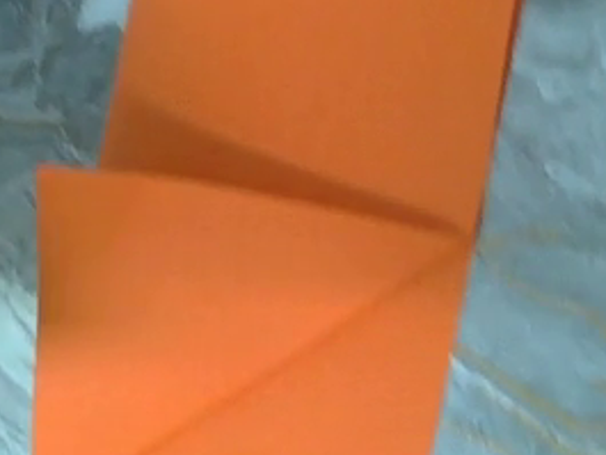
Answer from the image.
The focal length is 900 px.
1. Estimate the camera's range to the spot at column 275, row 85.
A) 0.191 m B) 0.492 m C) 0.307 m
A
2. Depth estimate for the spot at column 12, row 51, please.
A) 0.355 m B) 0.241 m C) 0.163 m D) 0.523 m
B
3. Guess how far the spot at column 200, row 10 is from the lens.
A) 0.126 m B) 0.203 m
B
4. Depth estimate for the spot at column 543, row 369, please.
A) 0.354 m B) 0.073 m C) 0.161 m
C
